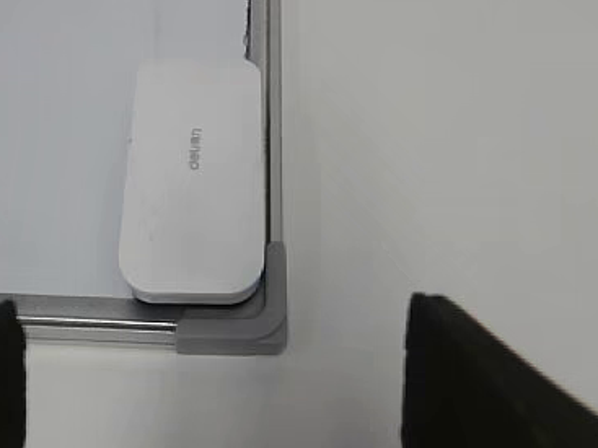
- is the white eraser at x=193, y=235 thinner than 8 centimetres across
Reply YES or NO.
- YES.
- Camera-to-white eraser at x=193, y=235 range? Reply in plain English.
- The estimated depth of the white eraser at x=193, y=235 from the camera is 32.9 centimetres.
